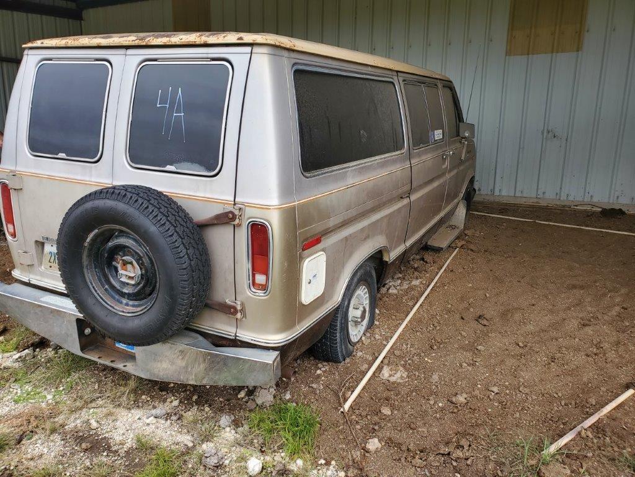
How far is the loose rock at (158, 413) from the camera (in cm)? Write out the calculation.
Endpoints: (147, 412), (167, 412)
Actual size ≈ 11.9 cm
Size in the image = 167 - 147 = 20 px
Focal length ≈ 490 px
Depth = focal length × actual size / size in the image = 490 × 11.9 / 20 = 291.6 cm
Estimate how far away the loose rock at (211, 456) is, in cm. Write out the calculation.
Endpoints: (202, 457), (224, 457)
Actual size ≈ 12.0 cm
Size in the image = 224 - 202 = 22 px
Depth = focal length × actual size / size in the image = 490 × 12.0 / 22 = 267.3 cm
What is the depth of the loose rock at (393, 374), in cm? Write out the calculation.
Endpoints: (379, 373), (407, 375)
Actual size ≈ 19.5 cm
Size in the image = √((407 - 379)² + (375 - 373)²) = 28 px
Depth = focal length × actual size / size in the image = 490 × 19.5 / 28 = 341.2 cm
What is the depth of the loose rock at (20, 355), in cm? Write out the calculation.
Endpoints: (10, 358), (33, 352)
Actual size ≈ 16.9 cm
Size in the image = √((33 - 10)² + (358 - 352)²) = 24 px
Depth = focal length × actual size / size in the image = 490 × 16.9 / 24 = 345.0 cm
